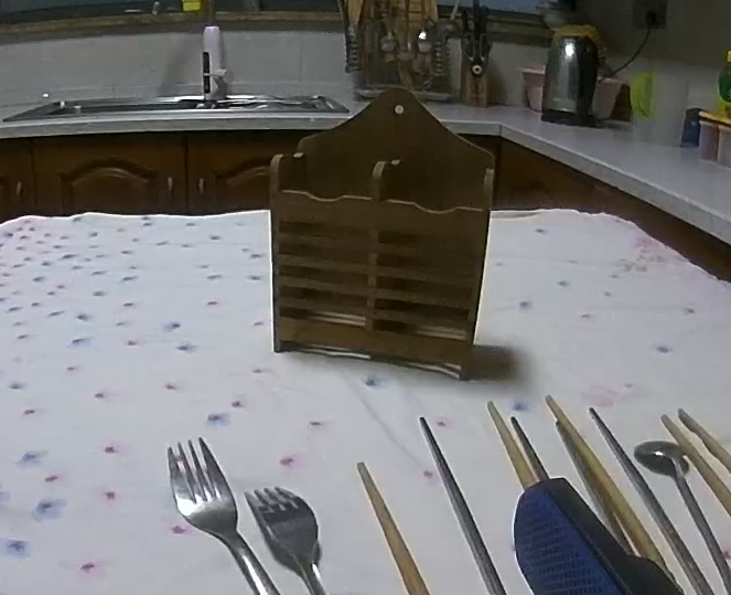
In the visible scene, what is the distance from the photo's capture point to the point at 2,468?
0.320 m

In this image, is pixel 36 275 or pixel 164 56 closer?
pixel 36 275

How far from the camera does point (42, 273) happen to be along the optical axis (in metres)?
0.603

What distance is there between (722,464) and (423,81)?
166.0 centimetres

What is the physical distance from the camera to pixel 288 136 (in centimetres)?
147.2

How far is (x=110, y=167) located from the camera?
141.3 cm

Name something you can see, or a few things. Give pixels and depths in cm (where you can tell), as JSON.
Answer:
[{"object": "wooden utensil holder", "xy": [383, 240], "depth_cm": 44.8}, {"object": "sink", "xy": [180, 105]}, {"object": "table", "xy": [60, 374], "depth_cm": 42.3}]

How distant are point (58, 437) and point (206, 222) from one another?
0.442 metres

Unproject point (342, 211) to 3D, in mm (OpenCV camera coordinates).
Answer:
(-15, -56, 446)

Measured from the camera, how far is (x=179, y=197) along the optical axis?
146.7cm

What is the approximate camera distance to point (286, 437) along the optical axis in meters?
0.381

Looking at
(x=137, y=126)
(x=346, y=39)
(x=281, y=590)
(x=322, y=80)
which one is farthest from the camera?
(x=322, y=80)

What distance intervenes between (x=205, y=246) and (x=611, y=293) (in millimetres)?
414

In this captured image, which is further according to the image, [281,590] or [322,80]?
[322,80]

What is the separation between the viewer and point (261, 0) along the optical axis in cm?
198.9

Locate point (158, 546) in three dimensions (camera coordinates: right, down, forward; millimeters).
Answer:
(-92, 115, 286)

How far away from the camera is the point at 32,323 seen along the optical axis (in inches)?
19.46

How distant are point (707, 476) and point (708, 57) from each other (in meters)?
1.502
